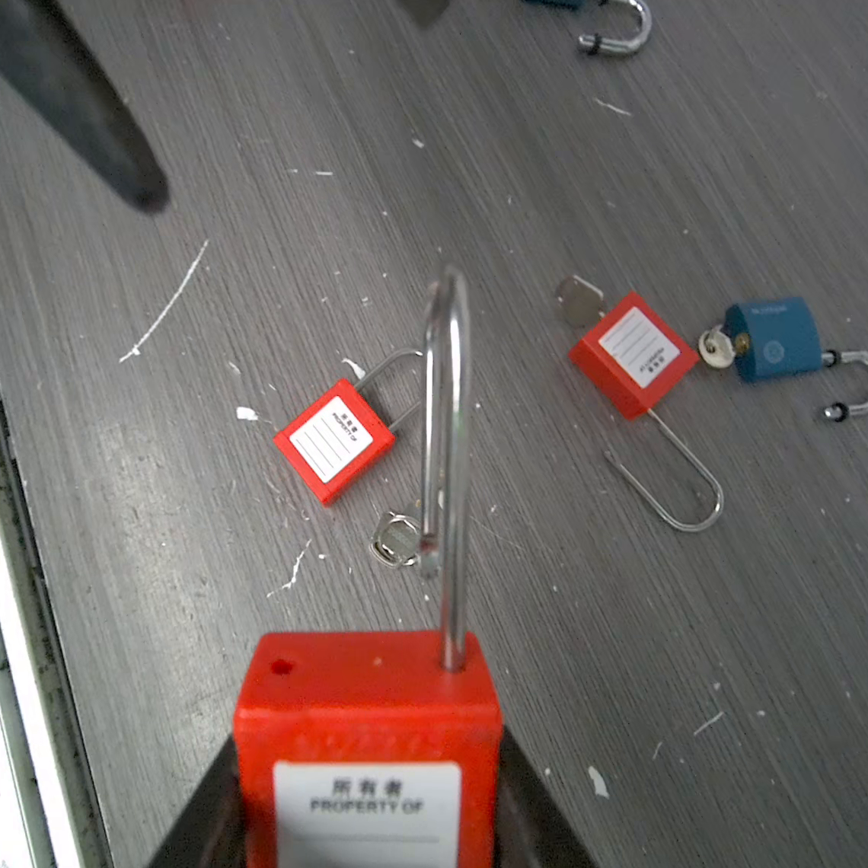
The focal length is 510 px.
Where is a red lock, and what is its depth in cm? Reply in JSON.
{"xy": [633, 355], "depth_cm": 24.8}
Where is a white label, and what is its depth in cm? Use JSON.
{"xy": [365, 818], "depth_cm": 7.5}
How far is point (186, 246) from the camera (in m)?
0.286
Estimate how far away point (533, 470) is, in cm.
25.7
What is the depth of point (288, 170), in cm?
29.6
